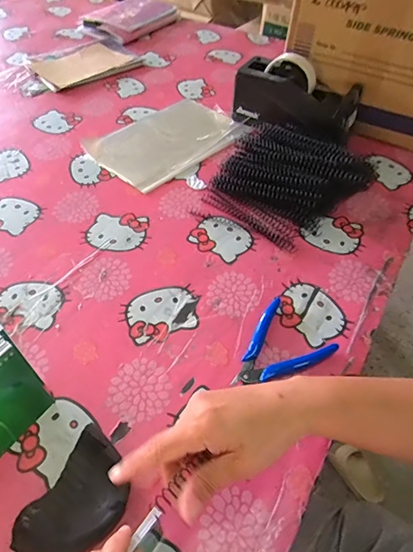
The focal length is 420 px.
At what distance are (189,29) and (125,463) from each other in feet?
3.484

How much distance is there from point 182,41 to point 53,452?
0.948m

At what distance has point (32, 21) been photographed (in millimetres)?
1043

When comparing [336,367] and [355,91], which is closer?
[336,367]

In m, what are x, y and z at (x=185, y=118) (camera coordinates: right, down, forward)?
(-0.040, -0.290, 0.769)

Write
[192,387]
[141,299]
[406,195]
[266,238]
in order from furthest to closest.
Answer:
[406,195] > [266,238] > [141,299] > [192,387]

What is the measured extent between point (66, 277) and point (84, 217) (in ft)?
0.359

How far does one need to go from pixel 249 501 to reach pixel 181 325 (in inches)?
7.34

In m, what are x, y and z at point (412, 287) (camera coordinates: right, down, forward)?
(0.756, 0.040, 1.645)

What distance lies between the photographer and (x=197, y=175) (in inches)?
26.14

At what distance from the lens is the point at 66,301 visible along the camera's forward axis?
49.6cm

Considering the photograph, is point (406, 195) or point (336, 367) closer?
point (336, 367)

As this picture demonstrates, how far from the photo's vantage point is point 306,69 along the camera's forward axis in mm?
669

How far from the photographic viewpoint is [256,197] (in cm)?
61.2

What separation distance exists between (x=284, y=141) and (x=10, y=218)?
16.16 inches

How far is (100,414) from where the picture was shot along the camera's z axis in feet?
1.371

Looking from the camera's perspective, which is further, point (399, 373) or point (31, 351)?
point (399, 373)

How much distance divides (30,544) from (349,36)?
0.745 m

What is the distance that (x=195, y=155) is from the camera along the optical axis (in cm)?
68.9

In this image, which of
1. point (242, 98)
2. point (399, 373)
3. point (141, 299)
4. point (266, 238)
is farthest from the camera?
point (399, 373)

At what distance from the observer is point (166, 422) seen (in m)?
0.420

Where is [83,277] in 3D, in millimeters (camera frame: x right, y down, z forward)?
(-155, 2, 520)

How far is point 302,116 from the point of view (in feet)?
2.288
